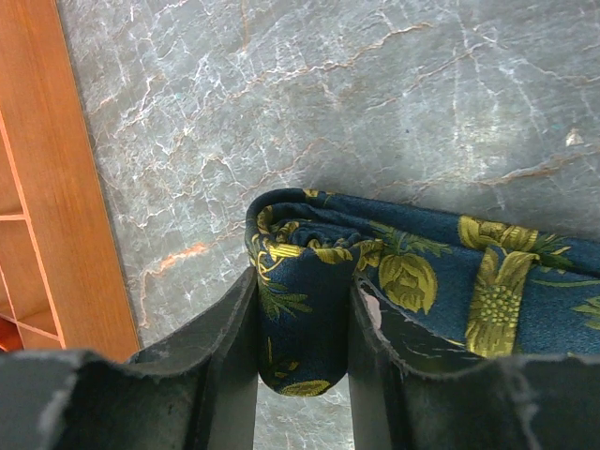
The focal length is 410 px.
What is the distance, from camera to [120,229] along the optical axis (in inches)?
11.20

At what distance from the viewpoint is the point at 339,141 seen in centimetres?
16.0

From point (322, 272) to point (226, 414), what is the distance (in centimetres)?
4.8

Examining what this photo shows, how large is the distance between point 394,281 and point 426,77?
0.071 m

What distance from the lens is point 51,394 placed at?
32 millimetres

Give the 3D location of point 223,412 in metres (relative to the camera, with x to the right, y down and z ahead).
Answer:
(-0.013, 0.032, 0.069)

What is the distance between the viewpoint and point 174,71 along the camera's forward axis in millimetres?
211

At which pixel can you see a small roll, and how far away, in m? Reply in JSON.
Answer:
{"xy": [303, 320], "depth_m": 0.113}

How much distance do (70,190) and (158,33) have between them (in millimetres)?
126

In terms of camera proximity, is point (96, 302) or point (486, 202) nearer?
point (486, 202)

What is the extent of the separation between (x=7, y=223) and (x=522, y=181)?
348 millimetres

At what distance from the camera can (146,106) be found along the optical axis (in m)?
0.233

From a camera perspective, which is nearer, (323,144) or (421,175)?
(421,175)

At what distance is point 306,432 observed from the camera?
214 millimetres

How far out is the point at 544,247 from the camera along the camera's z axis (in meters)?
0.115

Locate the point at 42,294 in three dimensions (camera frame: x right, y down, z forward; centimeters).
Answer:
(-21.1, 5.7, 33.4)

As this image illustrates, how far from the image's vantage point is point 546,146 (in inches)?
4.63

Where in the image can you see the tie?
(505, 282)

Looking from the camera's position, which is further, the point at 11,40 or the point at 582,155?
the point at 11,40
